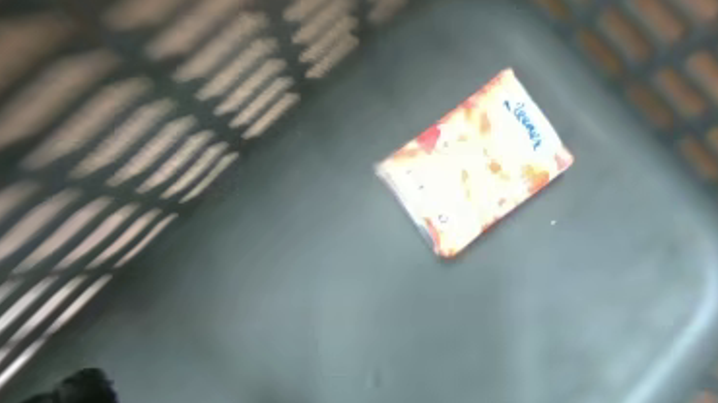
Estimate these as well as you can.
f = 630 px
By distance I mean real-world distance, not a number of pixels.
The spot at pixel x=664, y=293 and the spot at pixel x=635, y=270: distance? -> 0.021 metres
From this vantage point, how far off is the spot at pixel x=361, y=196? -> 0.306 metres
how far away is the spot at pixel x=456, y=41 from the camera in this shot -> 0.312 metres
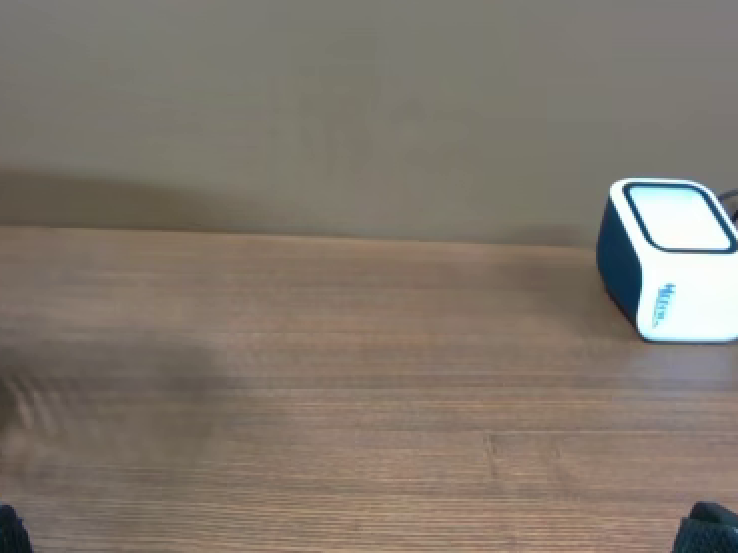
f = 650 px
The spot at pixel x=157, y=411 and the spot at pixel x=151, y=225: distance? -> 0.292 metres
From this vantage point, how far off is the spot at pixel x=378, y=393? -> 0.414 metres
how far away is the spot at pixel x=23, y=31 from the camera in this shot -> 0.554 metres
